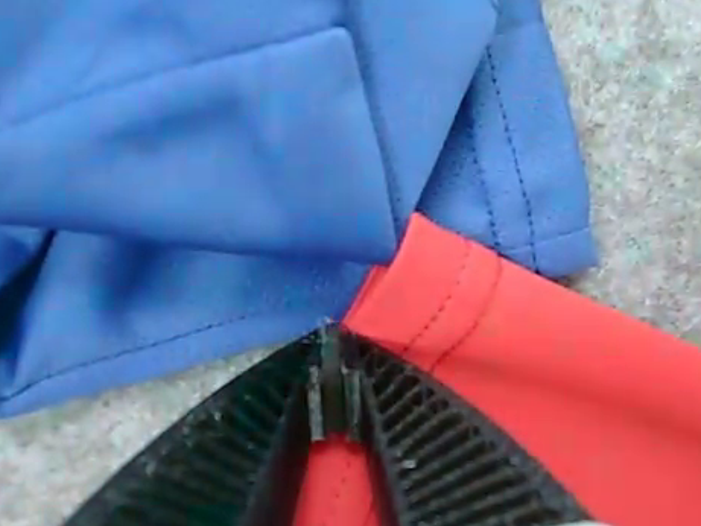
The distance from the camera to pixel column 26, row 93 is 95 millimeters.
The distance from the camera to pixel column 285, row 470 is 102 millimeters.
The distance from the camera to the crumpled blue shirt at column 199, row 101 is 95 millimeters.
The distance from the camera to pixel column 607, row 85 is 133 millimeters.
